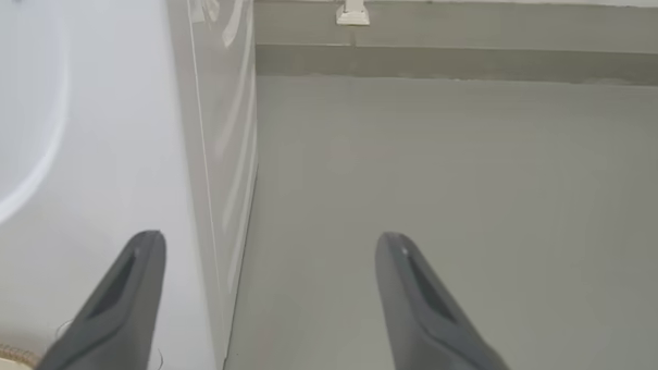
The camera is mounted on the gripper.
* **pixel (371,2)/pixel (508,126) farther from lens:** pixel (371,2)
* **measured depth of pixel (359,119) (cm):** 104.4
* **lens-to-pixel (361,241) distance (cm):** 77.7
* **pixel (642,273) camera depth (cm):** 75.9
